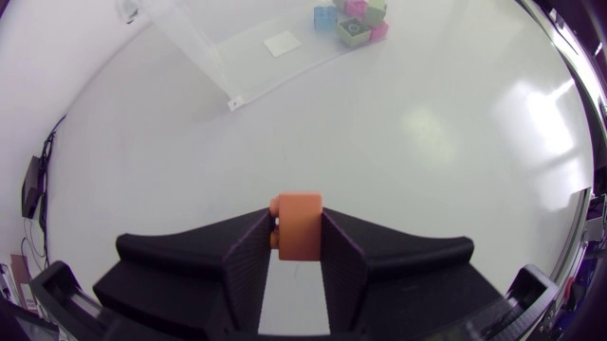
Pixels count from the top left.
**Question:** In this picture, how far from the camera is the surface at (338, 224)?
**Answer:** 7.3 centimetres

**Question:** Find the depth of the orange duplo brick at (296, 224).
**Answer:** 9.5 centimetres

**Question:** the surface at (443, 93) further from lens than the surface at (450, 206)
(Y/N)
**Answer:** Y

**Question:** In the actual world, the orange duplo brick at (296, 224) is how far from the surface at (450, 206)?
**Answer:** 17.7 centimetres

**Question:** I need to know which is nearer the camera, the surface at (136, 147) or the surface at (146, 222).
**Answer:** the surface at (146, 222)

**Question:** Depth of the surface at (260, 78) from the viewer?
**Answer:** 24.7 centimetres

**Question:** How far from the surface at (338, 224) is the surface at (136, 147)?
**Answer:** 30.1 centimetres

